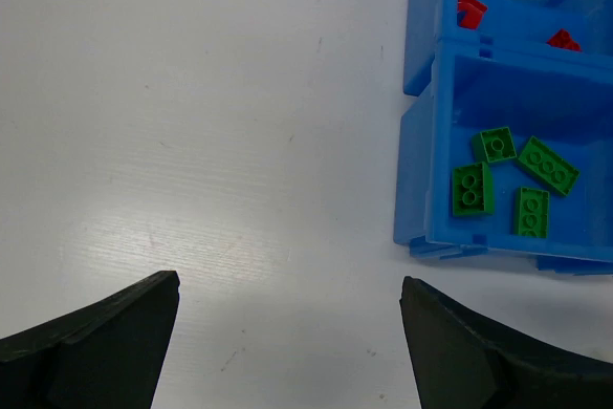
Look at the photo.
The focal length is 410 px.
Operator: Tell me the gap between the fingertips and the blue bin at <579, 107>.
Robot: My estimate: 350 mm.
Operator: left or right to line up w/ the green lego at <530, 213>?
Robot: Confirmed: right.
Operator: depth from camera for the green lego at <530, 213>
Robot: 403 mm, roughly.
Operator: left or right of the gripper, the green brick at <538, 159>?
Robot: For the green brick at <538, 159>, it's right.
